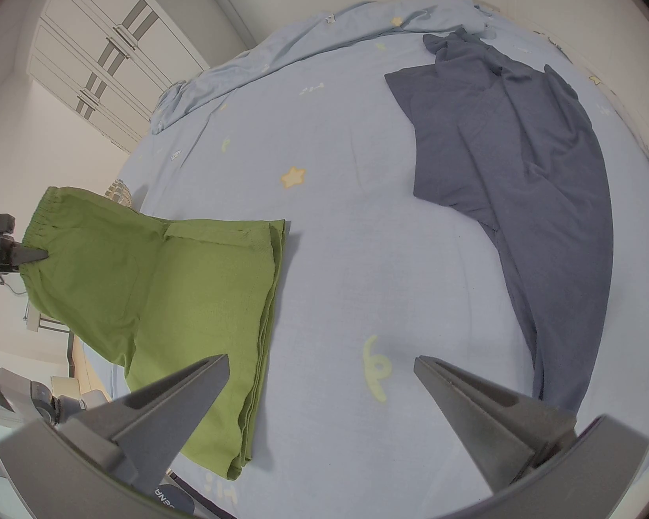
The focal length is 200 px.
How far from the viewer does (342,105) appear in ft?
0.90

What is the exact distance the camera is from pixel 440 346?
5.35 inches

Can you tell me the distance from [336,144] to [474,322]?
249 millimetres

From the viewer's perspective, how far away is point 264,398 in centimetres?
16.2

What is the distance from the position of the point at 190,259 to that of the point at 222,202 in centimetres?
9.7

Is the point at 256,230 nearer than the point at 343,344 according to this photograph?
No

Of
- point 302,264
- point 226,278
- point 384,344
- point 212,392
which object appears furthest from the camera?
point 226,278

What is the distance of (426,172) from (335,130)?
0.15 meters

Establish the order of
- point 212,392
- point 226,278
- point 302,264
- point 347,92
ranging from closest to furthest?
point 212,392, point 302,264, point 226,278, point 347,92

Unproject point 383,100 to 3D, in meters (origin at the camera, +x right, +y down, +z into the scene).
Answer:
(0.090, -0.237, 0.252)

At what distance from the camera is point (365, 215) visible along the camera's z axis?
0.642 feet

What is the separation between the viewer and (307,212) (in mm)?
220

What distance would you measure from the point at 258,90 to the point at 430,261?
1.856 feet

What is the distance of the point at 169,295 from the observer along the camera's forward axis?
244 mm

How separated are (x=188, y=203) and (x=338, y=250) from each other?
0.988 feet

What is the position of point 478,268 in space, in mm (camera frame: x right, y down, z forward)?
(127, 7, 144)

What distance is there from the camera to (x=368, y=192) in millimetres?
204

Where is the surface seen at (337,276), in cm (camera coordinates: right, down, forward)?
(1.2, 1.5, 18.3)

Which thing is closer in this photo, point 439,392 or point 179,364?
point 439,392

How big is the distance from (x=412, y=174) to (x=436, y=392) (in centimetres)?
19.6

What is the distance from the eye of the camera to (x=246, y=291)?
8.16 inches

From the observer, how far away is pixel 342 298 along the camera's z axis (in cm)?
17.5

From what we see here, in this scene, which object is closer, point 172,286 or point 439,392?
point 439,392
